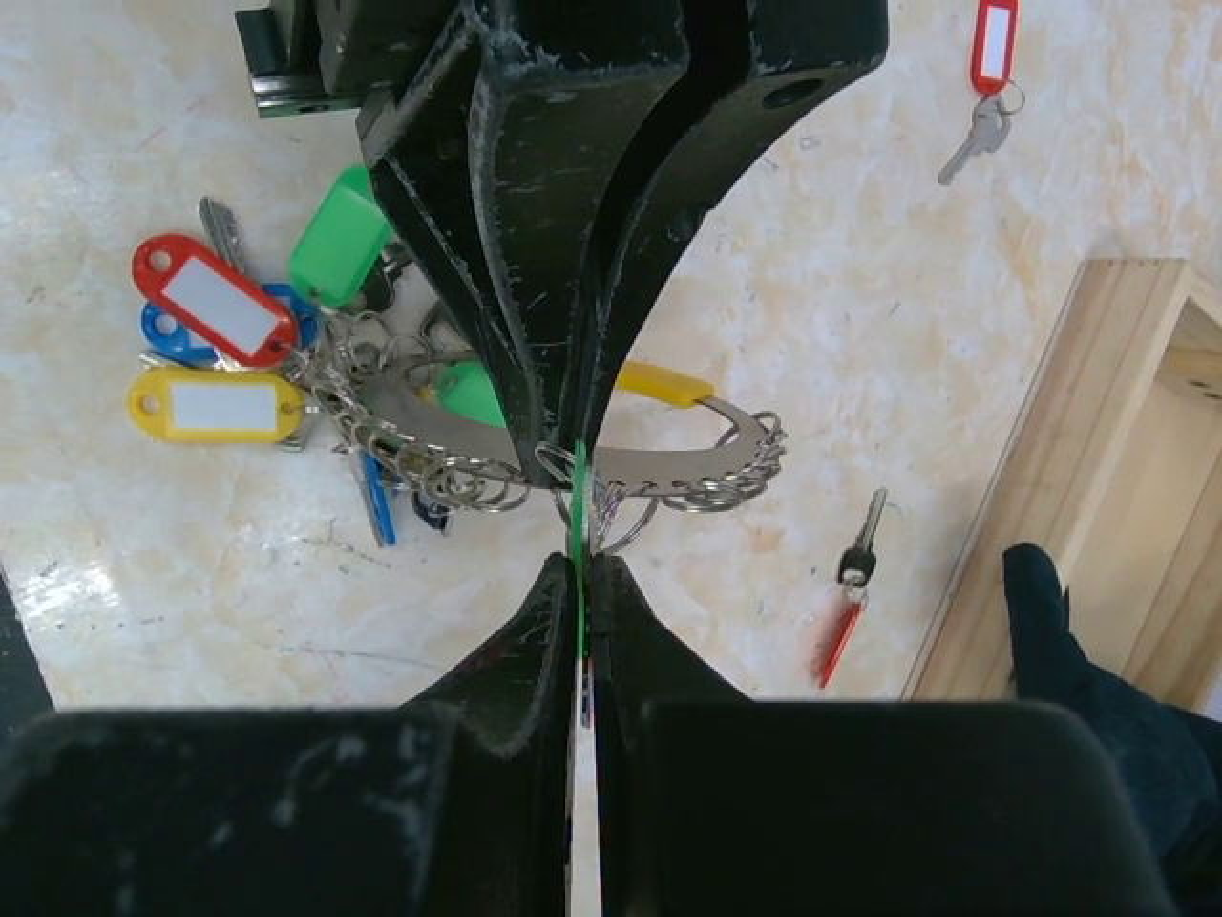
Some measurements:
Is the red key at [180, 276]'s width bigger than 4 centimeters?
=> no
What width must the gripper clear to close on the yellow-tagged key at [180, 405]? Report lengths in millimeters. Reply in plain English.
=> The yellow-tagged key at [180, 405] measures 21 millimeters across.
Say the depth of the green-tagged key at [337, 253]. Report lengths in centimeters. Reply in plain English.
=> From the lens, the green-tagged key at [337, 253] is about 22.7 centimeters away.
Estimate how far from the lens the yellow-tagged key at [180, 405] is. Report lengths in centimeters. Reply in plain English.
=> The range from the camera to the yellow-tagged key at [180, 405] is 22.5 centimeters.
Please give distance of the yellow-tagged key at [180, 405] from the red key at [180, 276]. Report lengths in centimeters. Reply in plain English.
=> The segment joining the yellow-tagged key at [180, 405] and the red key at [180, 276] has a length of 3.9 centimeters.
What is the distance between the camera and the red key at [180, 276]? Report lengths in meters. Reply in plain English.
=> The distance between the lens and the red key at [180, 276] is 0.214 meters.
